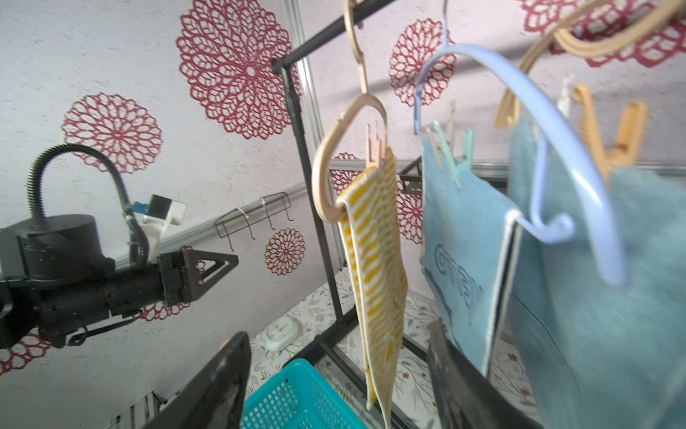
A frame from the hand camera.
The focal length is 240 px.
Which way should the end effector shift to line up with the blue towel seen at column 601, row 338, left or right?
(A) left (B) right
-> B
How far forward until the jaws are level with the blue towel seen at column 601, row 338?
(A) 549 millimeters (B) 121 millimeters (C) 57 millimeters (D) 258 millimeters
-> C
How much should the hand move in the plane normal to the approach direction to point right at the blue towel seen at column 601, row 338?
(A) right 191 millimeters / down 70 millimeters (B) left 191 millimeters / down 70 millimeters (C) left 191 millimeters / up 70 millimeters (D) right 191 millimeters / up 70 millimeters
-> A
